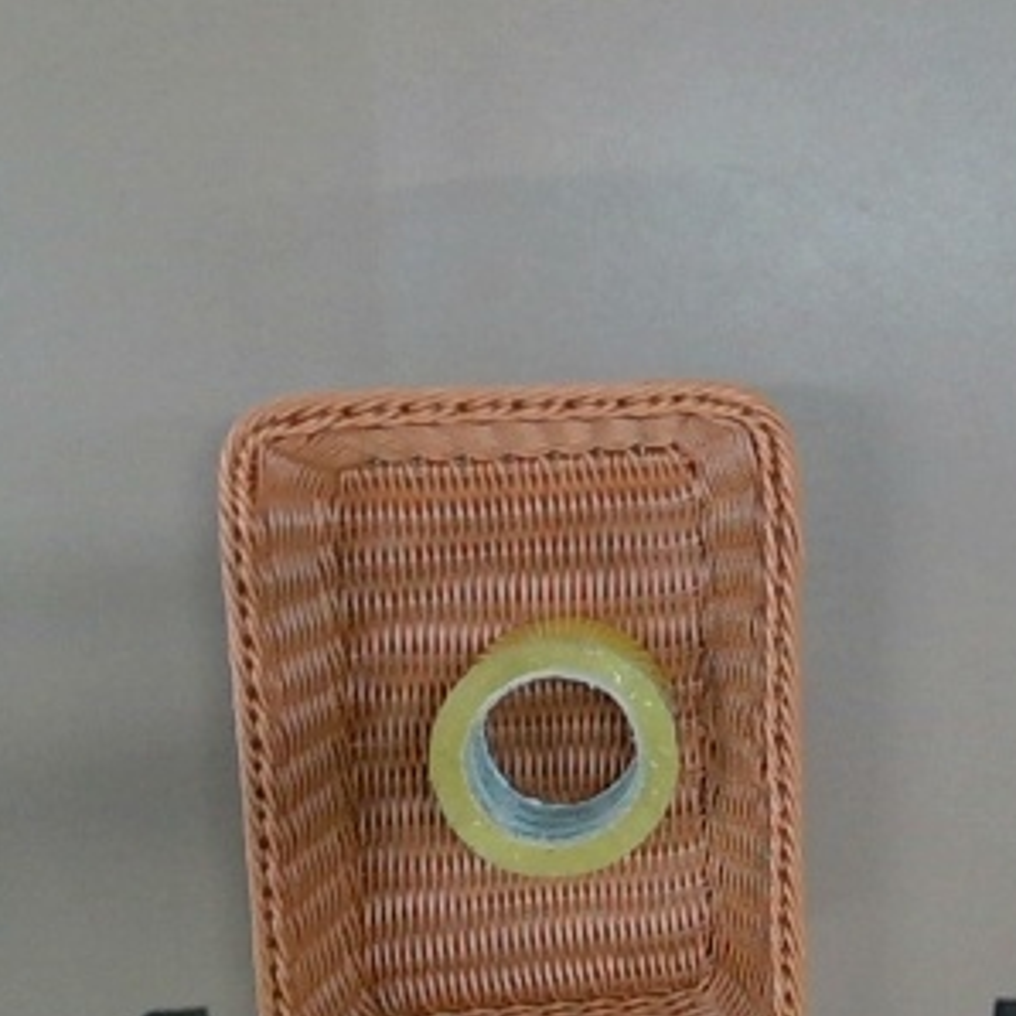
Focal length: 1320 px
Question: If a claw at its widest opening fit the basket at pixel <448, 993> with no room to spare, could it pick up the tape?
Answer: yes

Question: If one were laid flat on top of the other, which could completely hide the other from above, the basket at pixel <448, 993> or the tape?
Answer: the basket

